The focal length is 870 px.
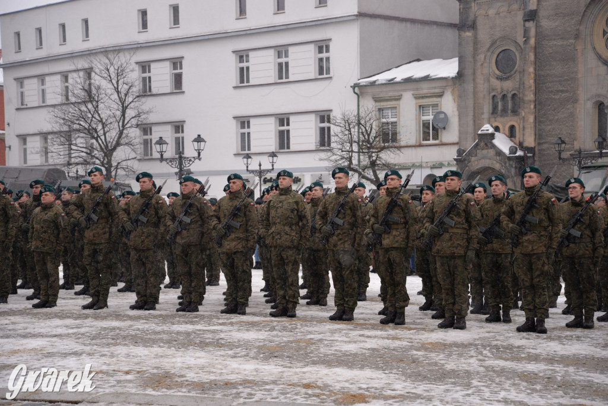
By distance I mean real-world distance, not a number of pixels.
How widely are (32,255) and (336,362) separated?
28.5 ft

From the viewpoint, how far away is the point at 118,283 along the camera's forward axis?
19.2 meters

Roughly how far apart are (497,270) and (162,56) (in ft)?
127

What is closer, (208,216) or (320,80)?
(208,216)

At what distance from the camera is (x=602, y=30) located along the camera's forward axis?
3581 centimetres

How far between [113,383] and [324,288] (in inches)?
286

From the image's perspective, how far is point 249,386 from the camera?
771cm

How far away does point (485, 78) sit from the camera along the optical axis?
38406mm

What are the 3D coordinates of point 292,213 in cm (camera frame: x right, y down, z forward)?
(-17, 15, 1293)

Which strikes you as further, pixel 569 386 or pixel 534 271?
pixel 534 271

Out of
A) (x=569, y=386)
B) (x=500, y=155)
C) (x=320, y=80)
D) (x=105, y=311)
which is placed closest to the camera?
(x=569, y=386)

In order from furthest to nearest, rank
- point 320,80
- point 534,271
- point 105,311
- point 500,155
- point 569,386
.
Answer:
1. point 320,80
2. point 500,155
3. point 105,311
4. point 534,271
5. point 569,386

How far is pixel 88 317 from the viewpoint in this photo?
1268cm

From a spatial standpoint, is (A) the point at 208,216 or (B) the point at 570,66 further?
(B) the point at 570,66

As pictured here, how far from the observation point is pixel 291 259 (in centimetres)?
1281

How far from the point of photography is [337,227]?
12.4 metres

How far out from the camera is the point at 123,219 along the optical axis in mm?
13625

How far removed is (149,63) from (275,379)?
141ft

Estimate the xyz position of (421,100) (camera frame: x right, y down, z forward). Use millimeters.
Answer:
(5403, -4705, 40219)

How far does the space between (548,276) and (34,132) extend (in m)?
47.5

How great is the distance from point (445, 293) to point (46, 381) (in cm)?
557

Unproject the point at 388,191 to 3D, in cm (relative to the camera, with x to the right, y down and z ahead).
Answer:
(117, -16, 1205)

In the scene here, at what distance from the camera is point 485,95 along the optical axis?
3841 centimetres
